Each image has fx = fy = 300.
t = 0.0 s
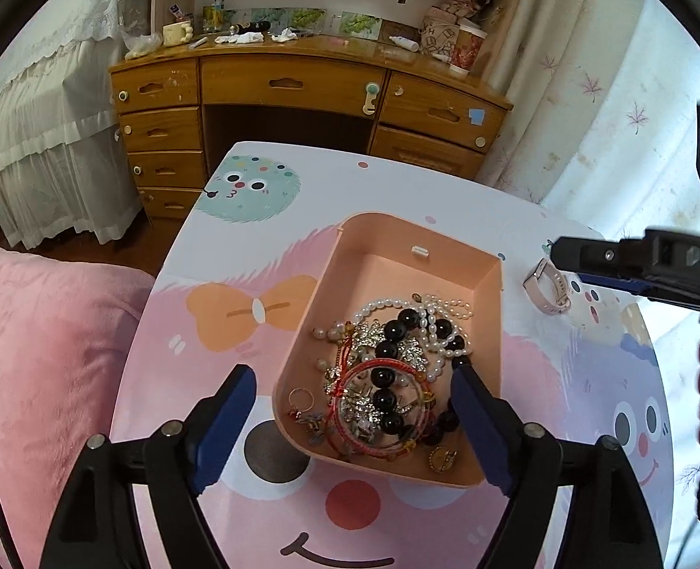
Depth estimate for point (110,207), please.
About 81.8 cm.

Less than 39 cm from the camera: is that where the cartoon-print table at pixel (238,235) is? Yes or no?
Yes.

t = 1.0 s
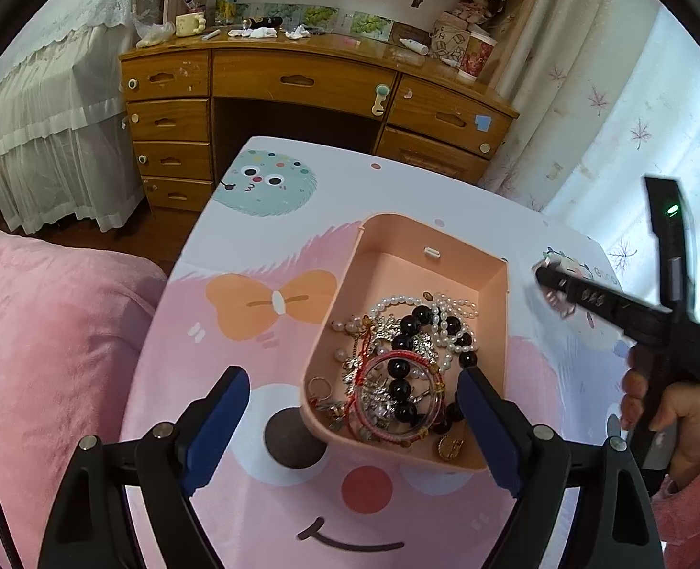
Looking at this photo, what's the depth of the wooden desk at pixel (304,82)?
About 61.6 cm.

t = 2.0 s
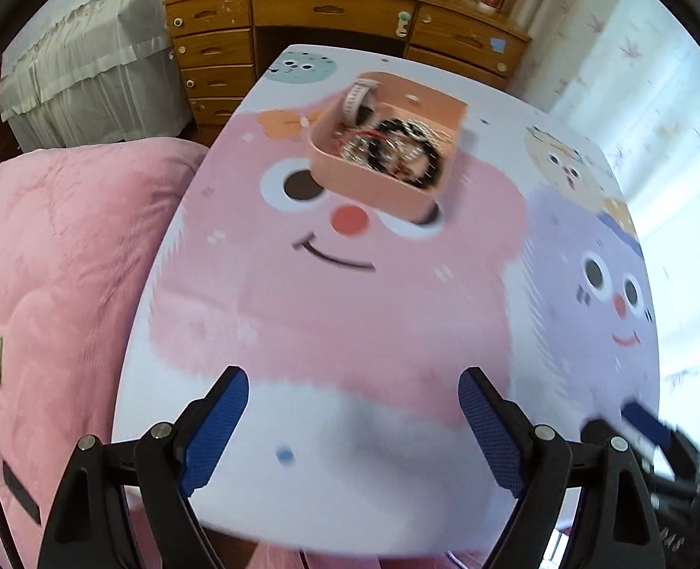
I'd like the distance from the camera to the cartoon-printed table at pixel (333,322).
About 22.4 cm.

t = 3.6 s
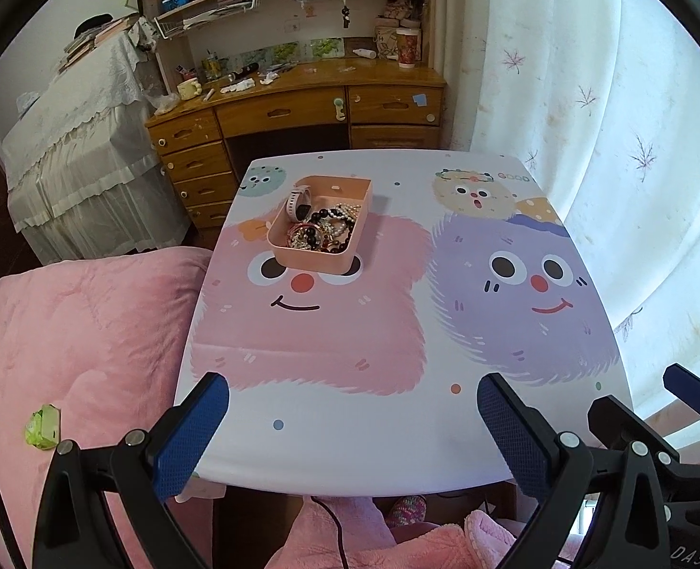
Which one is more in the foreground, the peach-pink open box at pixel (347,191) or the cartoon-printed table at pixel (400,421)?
The cartoon-printed table.

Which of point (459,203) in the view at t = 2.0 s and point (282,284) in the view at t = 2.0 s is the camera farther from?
Point (459,203) in the view at t = 2.0 s.

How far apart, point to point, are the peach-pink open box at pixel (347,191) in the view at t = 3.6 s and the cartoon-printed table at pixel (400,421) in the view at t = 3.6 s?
About 38.6 cm.

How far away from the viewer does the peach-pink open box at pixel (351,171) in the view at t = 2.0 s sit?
About 23.4 cm.

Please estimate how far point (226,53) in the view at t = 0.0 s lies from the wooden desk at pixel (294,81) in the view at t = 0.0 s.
About 20.3 cm.

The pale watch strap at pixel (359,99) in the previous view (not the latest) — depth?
About 26.0 cm.

